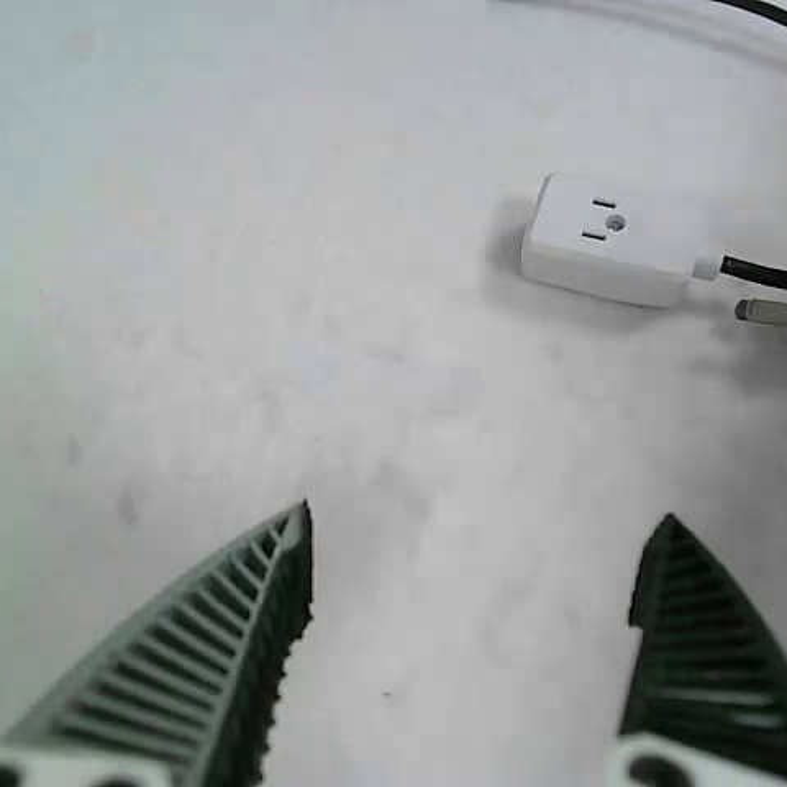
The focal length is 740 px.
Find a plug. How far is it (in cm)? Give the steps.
Pixel: (622, 245)
Opposite edges: (530, 223), (719, 266)
Span in the image = sqrt((719 - 530)^2 + (266 - 223)^2) = 194 px
True span ≈ 5.5 cm
Depth = focal length * true span / span in the image = 740 * 5.5 / 194 = 21.0 cm
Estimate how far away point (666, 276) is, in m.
0.213
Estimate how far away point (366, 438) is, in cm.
22.4
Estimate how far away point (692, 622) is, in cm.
9.6
